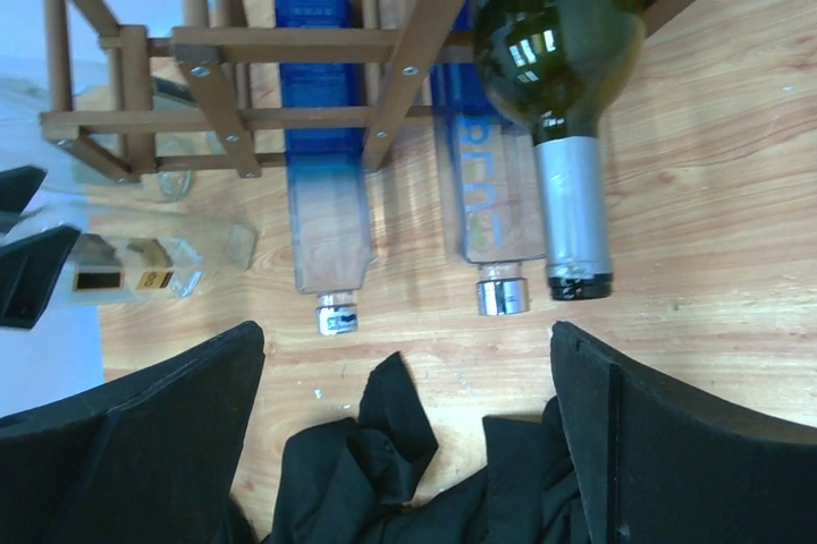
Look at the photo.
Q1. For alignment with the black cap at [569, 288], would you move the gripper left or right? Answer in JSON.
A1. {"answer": "right"}

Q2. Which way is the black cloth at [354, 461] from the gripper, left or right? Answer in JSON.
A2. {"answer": "left"}

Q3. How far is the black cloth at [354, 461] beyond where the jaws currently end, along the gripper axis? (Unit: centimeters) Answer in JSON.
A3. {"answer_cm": 6.8}

